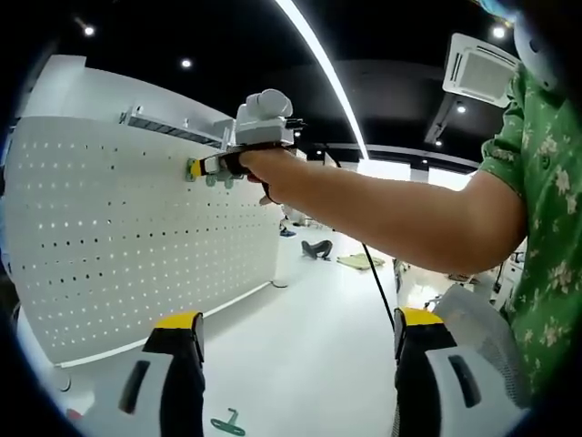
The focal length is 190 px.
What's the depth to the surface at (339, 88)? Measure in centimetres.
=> 202.1 cm
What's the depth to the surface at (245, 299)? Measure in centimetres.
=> 50.0 cm
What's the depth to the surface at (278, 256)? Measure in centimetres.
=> 96.1 cm
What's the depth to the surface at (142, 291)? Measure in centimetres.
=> 23.6 cm
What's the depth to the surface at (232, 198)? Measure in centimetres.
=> 42.1 cm
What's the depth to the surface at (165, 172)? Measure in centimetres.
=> 26.0 cm
